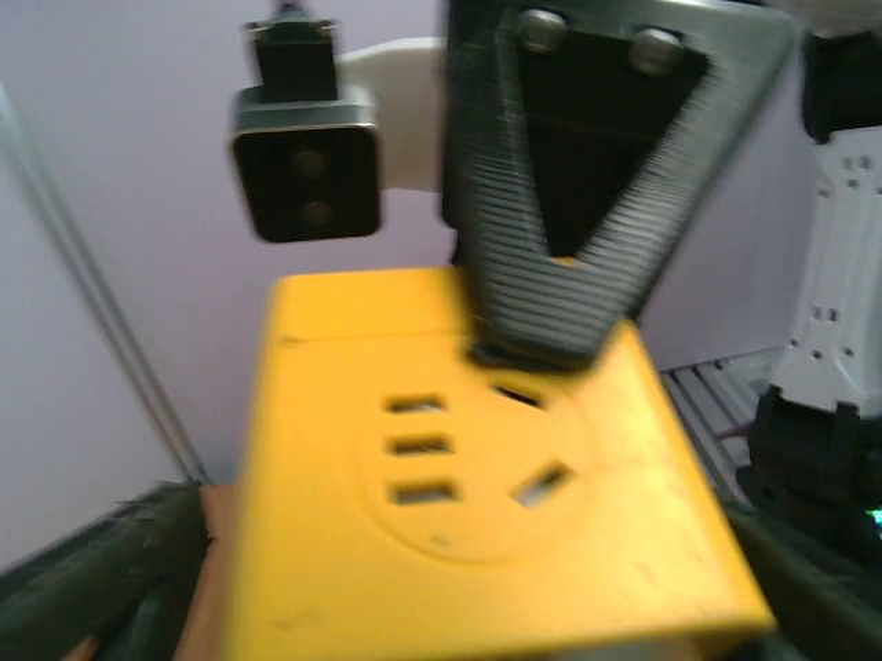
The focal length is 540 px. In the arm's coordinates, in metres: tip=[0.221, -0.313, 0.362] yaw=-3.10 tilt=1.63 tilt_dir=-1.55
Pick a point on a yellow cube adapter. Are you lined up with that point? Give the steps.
Yellow cube adapter: pixel (445, 508)
Where the gripper would land if lowered vertically: (440, 517)
Gap right in the picture ≈ 0.008 m
Gap up in the picture ≈ -0.025 m
Picture right, in the arm's axes = (cos(yaw), sin(yaw)) = (cos(-3.10), sin(-3.10)) = (-0.999, -0.042)
Picture up, in the arm's axes = (-sin(yaw), cos(yaw)) = (0.042, -0.999)
Move = gap right · picture right + gap up · picture up = 0.008 · (-0.999, -0.042) + (-0.025) · (0.042, -0.999) = (-0.009, 0.025) m
Goal = tip + move = (0.221, -0.313) + (-0.009, 0.025) = (0.212, -0.288) m
Distance to move = √((-0.009)² + 0.025²) = 0.027 m
Lined up (within 0.02 m)? 0.027 ≥ 0.02, so no
